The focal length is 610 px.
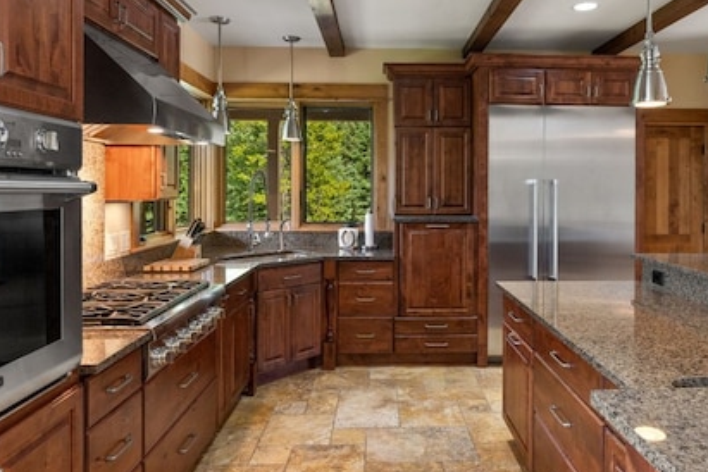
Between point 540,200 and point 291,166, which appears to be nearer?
point 540,200

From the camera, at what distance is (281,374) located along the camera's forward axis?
185 inches

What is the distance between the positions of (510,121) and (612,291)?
6.79ft

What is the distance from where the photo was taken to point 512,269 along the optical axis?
4763 millimetres

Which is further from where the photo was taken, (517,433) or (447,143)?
(447,143)

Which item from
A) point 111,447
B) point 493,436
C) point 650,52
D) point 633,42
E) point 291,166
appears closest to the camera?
point 111,447

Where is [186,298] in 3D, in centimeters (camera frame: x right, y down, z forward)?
(-76, 29, 285)

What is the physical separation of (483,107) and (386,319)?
6.03 ft

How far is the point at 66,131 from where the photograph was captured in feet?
5.50

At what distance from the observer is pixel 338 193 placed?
5621 mm

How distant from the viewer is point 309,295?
4.74 m

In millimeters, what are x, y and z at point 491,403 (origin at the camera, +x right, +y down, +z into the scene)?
(911, 1106, 3961)

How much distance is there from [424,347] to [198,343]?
2386 mm

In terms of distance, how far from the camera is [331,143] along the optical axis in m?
5.62

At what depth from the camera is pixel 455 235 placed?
193 inches

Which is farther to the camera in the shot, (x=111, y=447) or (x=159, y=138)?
(x=159, y=138)

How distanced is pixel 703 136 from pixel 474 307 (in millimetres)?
2789

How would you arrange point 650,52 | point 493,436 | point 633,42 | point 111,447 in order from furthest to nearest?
point 633,42 → point 493,436 → point 650,52 → point 111,447

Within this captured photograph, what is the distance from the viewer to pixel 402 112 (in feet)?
16.6

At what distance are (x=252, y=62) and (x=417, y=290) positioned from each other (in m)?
2.48

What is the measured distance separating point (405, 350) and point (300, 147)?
6.73ft

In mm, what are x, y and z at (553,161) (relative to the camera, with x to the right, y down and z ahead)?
(1568, -585, 4702)

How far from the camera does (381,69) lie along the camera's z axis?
549cm
